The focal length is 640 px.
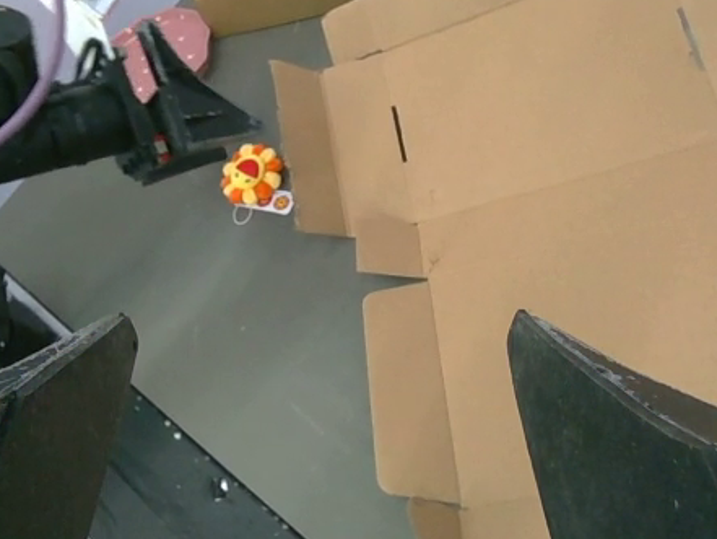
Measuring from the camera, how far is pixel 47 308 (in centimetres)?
69.0

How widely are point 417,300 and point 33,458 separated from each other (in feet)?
1.49

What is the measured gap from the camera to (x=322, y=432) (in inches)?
20.39

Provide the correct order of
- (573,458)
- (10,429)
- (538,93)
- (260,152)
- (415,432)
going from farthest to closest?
(260,152)
(538,93)
(415,432)
(573,458)
(10,429)

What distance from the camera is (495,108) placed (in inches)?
23.48

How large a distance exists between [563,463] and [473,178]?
0.48 m

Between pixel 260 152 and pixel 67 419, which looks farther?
pixel 260 152

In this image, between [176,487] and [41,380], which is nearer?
[41,380]

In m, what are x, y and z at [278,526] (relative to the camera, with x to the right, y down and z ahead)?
(-0.061, 0.197, 0.494)

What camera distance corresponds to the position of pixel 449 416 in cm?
48.9

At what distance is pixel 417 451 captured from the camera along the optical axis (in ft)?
1.59

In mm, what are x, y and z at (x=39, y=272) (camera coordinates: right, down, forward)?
(-368, 4, 721)

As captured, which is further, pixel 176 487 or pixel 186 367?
pixel 186 367

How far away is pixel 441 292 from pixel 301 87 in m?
0.26

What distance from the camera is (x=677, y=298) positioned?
0.47 metres

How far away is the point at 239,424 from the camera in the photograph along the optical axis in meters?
0.55

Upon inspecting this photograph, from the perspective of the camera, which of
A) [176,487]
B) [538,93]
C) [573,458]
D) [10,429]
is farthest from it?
[538,93]

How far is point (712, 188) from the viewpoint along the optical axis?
0.50m

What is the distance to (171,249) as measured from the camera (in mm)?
664

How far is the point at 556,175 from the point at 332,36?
26.4cm

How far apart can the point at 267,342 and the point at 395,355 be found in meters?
0.12

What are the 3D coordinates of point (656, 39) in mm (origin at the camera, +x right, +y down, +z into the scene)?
(251, -194, 535)

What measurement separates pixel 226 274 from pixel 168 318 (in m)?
0.07
